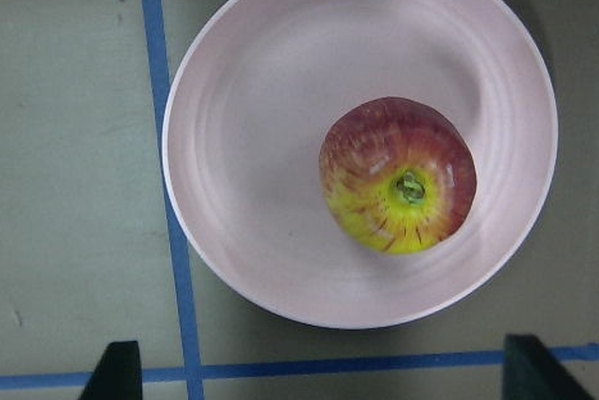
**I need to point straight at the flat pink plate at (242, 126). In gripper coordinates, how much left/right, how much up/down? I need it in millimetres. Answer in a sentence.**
It's 28 mm to the left and 48 mm up in the gripper's frame.

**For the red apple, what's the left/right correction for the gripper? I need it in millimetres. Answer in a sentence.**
It comes to 43 mm to the right.

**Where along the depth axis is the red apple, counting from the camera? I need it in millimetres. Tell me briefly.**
Somewhere near 256 mm.

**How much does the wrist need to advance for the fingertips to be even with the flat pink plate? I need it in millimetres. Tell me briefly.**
Roughly 162 mm.

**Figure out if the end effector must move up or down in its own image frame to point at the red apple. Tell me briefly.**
Up, in the camera frame.

